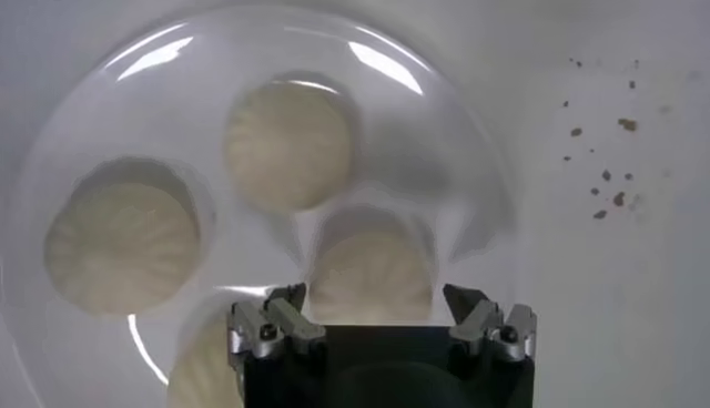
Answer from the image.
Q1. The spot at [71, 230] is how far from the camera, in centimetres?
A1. roughly 20.0 cm

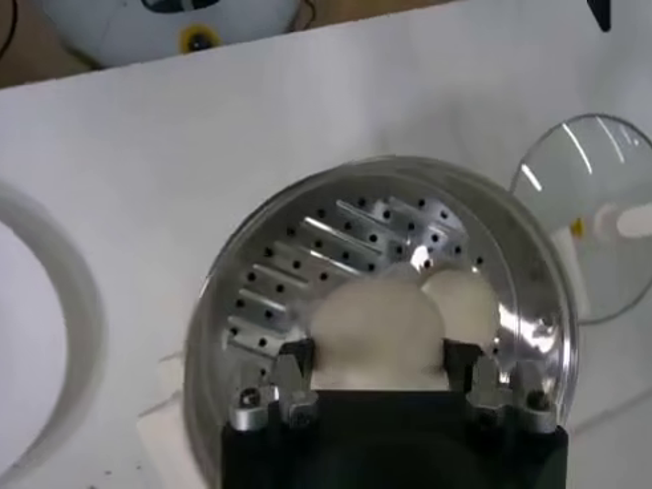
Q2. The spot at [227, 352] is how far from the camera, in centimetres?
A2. roughly 35.5 cm

